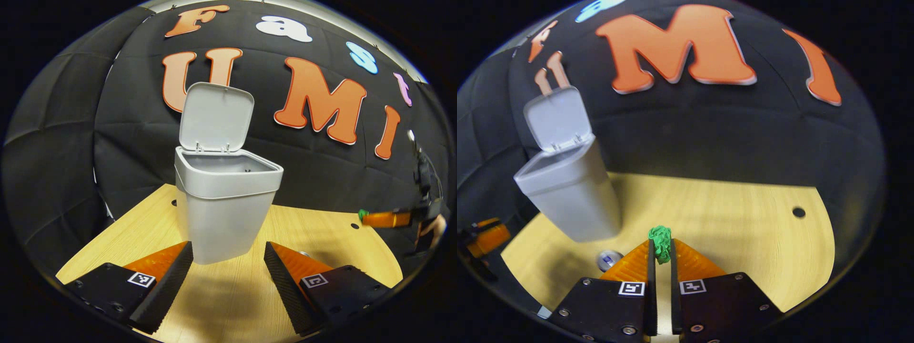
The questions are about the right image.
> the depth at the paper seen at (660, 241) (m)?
0.133m
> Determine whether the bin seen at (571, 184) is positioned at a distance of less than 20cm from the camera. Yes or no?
no
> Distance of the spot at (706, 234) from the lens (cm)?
38.3cm
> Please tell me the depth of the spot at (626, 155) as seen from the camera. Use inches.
21.6in
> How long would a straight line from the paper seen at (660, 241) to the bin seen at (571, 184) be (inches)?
9.5in
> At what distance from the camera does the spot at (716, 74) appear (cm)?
29.2cm
